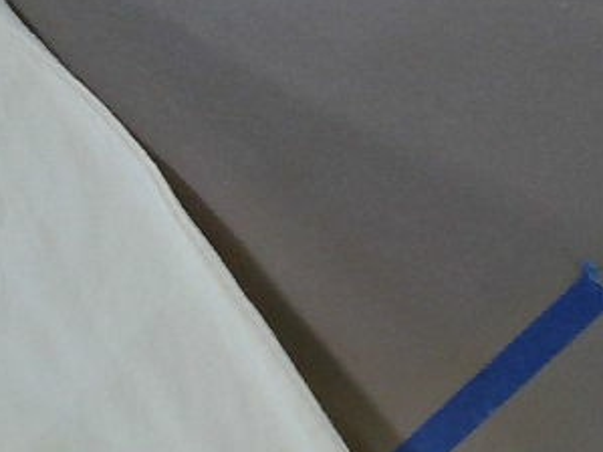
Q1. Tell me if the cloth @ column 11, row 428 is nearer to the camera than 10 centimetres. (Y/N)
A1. N

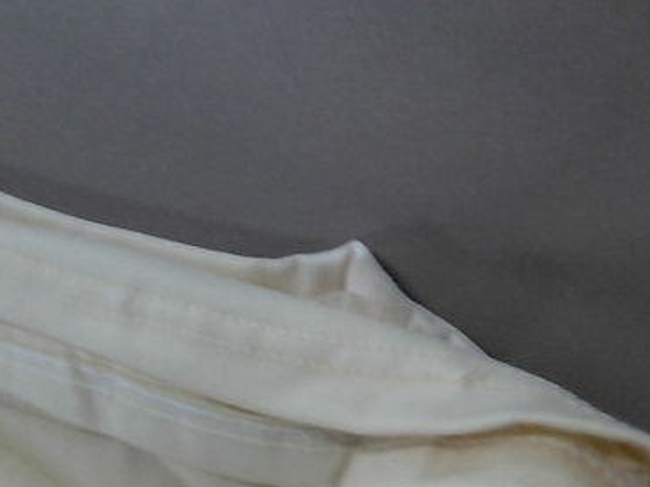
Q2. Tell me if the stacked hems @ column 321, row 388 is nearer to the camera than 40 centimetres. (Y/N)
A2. Y

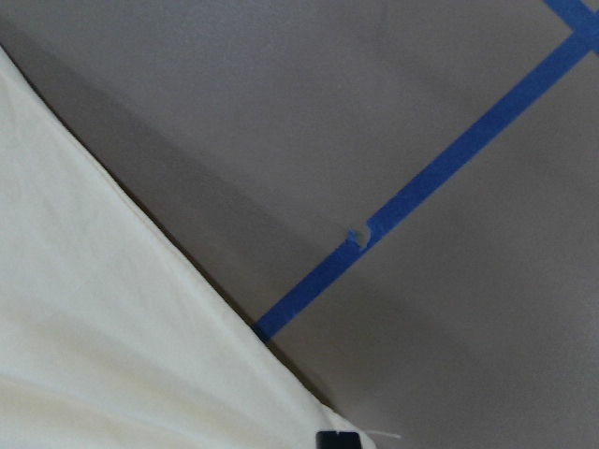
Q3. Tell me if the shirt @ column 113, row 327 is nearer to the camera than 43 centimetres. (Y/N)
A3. Y

